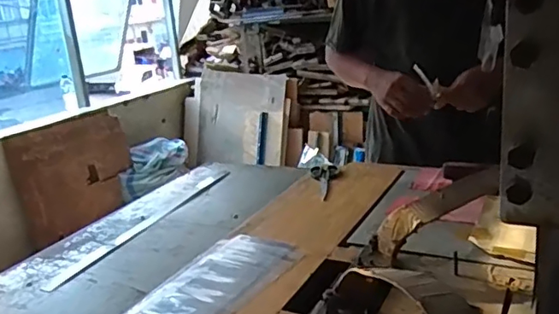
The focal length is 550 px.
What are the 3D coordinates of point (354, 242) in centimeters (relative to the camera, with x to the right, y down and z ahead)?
(13.3, 15.3, 98.2)

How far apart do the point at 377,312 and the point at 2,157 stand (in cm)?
237.5

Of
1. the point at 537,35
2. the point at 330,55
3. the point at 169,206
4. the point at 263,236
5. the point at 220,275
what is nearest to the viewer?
the point at 537,35

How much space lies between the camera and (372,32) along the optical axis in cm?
138.2

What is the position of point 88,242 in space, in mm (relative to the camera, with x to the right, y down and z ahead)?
(-384, 173, 1110)

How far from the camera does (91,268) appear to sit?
1009 mm

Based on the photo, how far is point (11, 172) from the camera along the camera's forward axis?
267.9 cm

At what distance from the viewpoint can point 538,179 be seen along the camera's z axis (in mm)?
293

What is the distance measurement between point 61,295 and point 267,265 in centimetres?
34.9

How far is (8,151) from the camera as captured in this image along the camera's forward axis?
2.63m

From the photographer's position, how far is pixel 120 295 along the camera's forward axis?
35.19 inches

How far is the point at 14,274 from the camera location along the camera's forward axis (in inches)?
39.52

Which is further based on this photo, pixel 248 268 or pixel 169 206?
pixel 169 206

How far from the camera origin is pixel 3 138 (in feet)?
8.73

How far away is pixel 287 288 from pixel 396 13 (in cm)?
71.8

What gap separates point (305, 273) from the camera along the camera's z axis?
89.6 cm

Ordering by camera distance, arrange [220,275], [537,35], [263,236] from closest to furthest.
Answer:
[537,35]
[220,275]
[263,236]

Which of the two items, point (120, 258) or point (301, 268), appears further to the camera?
point (120, 258)

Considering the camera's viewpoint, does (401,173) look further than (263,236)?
Yes

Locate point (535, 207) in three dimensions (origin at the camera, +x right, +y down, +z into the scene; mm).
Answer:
(138, 27, 297)

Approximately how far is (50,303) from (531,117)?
0.84 metres

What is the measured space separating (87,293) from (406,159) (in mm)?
822

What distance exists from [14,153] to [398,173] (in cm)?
209.8
